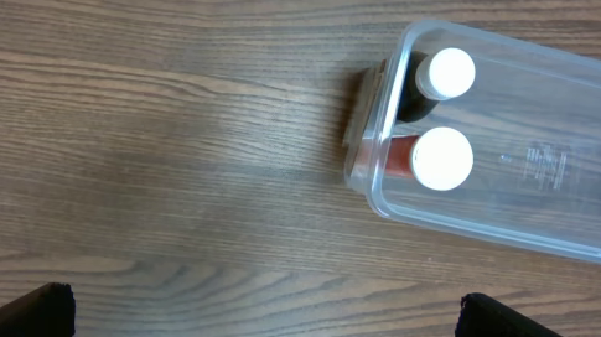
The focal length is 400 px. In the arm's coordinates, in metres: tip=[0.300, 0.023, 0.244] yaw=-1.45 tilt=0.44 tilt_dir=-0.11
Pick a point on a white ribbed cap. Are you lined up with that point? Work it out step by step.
White ribbed cap: at (445, 70)
Going straight down, the gripper lands at: (231, 196)
Gap right in the image ≈ 0.123 m
Gap up in the image ≈ 0.087 m
Image right, in the arm's axes = (cos(yaw), sin(yaw)) = (cos(-1.45), sin(-1.45)) = (0.121, -0.993)
Image up, in the arm's axes = (-sin(yaw), cos(yaw)) = (0.993, 0.121)
Move = gap right × image right + gap up × image up = 0.123 × (0.121, -0.993) + 0.087 × (0.993, 0.121) = (0.101, -0.112) m
Goal = tip + move = (0.300, 0.023) + (0.101, -0.112) = (0.401, -0.089) m
Length of the move = √(0.101² + (-0.112)²) = 0.151 m
Lined up (within 0.02 m)? 0.151 ≥ 0.02, so no
